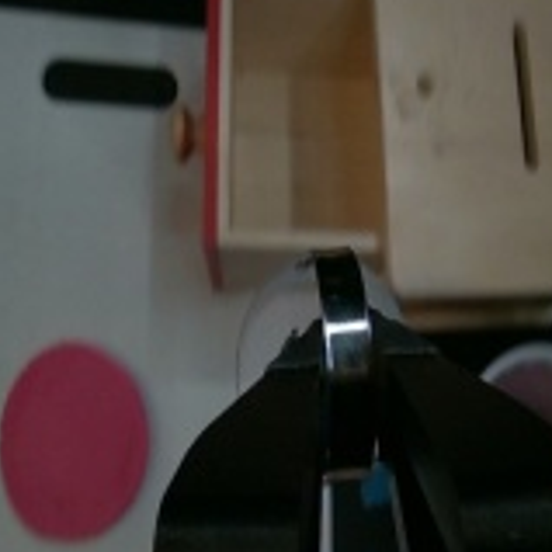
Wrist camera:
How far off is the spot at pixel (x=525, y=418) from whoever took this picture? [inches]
The distance from the camera to the spot at pixel (x=525, y=418) comes out to 3.3 in.
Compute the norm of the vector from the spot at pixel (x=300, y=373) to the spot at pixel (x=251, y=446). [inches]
Measured in 3D, the distance from the spot at pixel (x=300, y=373) to the spot at pixel (x=251, y=446) is 1.0 in.
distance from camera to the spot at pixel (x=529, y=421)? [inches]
Seen from the camera, the spot at pixel (x=529, y=421) lies at a depth of 3.3 in.
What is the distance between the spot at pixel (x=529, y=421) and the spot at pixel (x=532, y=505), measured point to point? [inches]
The real-world distance between the spot at pixel (x=529, y=421) and the spot at pixel (x=532, y=505) is approximately 0.7 in.
